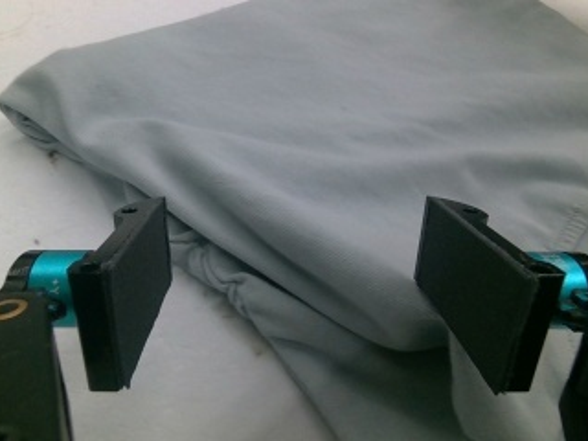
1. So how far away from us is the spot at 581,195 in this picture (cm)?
19.3
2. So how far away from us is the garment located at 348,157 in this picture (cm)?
17.7
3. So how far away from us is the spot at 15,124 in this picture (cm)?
16.2
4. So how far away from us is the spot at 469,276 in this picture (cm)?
8.9
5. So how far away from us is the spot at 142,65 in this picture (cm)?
17.7
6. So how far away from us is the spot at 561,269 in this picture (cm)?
8.3
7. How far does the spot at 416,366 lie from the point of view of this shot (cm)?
12.1
